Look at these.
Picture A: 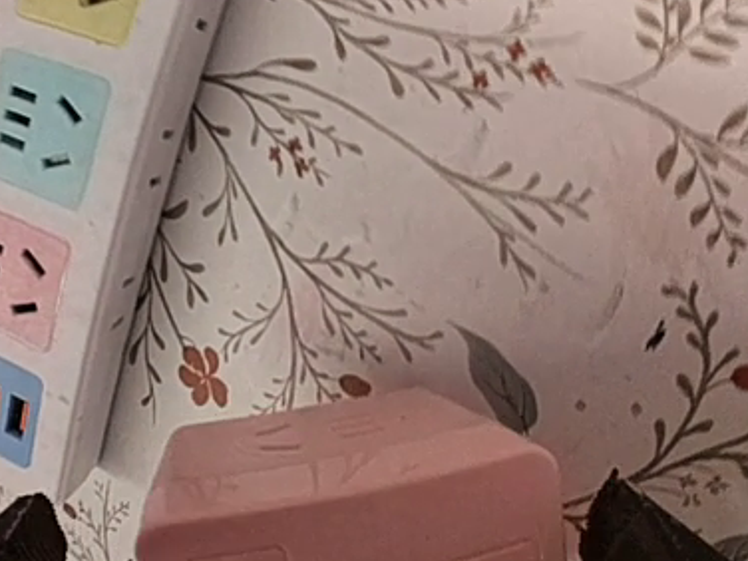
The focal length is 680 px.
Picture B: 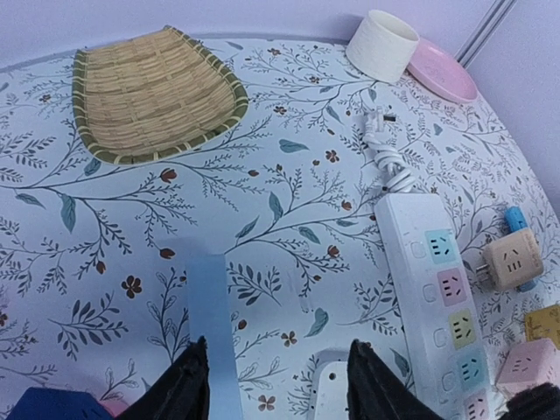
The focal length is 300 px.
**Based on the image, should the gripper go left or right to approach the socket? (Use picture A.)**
Left

